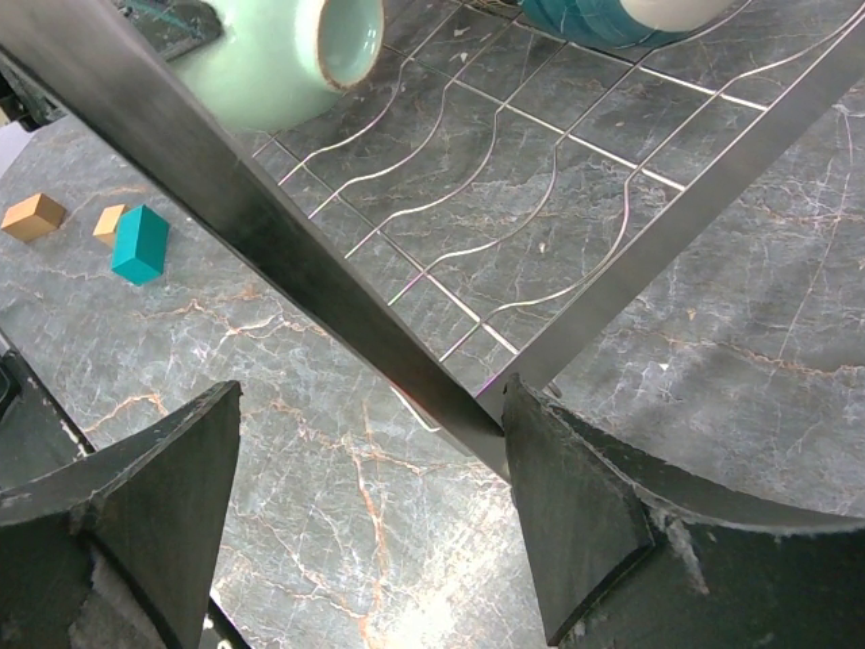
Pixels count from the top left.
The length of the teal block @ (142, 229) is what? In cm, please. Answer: 5.6
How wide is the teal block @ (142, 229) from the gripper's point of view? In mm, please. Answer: 35
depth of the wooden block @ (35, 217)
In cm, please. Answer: 51.5
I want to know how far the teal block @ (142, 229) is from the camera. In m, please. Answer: 0.415
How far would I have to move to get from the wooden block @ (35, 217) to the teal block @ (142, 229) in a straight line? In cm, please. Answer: 17.2
